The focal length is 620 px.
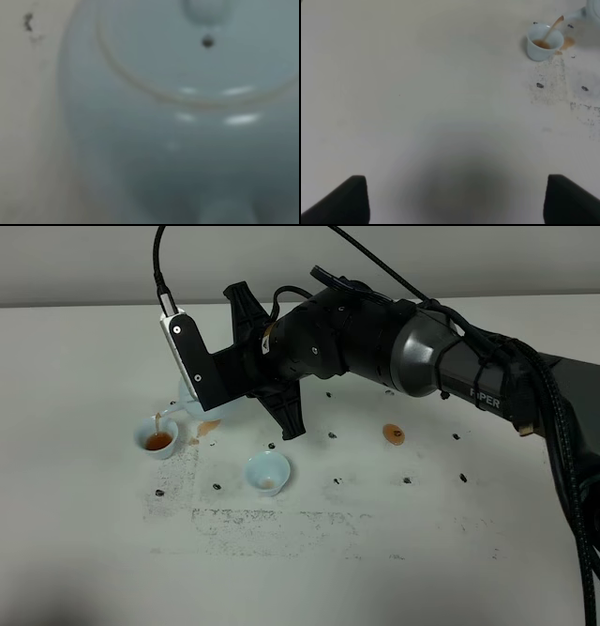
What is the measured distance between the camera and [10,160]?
229 millimetres

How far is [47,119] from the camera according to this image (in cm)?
23.5

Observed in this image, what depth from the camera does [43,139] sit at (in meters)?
0.24

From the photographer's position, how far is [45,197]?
23.9 centimetres

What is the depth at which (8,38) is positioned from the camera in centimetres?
22.3

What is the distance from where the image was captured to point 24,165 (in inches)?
9.16

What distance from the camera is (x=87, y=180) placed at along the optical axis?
0.25 meters
